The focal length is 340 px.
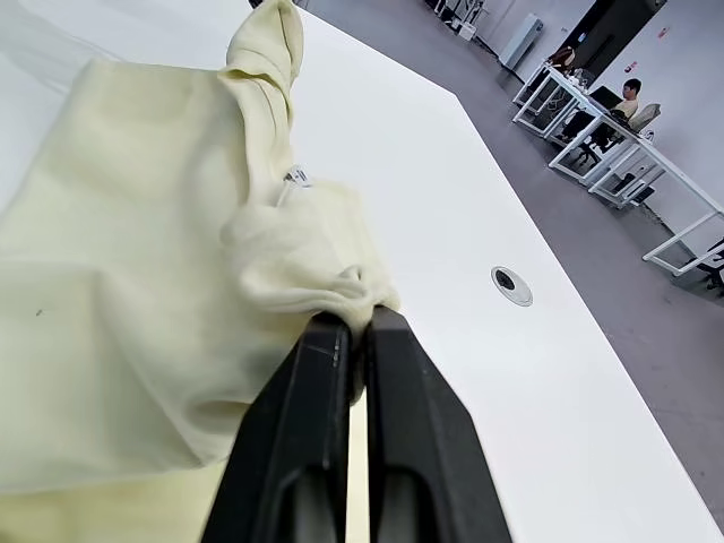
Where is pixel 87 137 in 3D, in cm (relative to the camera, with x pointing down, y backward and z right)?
(-10.0, -22.4, -17.9)

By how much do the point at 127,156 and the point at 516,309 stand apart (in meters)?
0.369

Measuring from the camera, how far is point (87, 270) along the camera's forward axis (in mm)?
179

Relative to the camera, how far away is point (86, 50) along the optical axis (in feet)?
1.003

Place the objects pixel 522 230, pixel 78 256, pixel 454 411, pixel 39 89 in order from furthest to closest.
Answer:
pixel 522 230 > pixel 39 89 > pixel 78 256 > pixel 454 411

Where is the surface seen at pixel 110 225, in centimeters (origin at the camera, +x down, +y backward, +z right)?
(-3.8, -20.1, -14.7)

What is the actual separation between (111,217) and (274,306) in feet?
0.576

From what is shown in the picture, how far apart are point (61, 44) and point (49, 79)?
69 mm

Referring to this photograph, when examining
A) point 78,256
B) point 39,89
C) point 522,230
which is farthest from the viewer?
point 522,230

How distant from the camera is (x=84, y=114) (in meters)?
0.233

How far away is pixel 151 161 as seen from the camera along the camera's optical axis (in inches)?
8.92

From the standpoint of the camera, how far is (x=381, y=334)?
75mm

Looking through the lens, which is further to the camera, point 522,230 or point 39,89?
point 522,230

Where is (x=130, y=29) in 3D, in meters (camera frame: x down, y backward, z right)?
(-0.277, -0.360, -0.244)

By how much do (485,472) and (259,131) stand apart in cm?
18.6

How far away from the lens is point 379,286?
3.46 inches

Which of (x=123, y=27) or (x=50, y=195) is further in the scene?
(x=123, y=27)

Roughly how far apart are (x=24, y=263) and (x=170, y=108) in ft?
0.454

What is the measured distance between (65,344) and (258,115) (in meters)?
0.145

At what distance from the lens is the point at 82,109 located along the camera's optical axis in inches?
9.26

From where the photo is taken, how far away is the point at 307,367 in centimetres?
6.7

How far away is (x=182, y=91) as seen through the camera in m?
0.242

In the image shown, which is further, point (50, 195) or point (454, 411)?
point (50, 195)
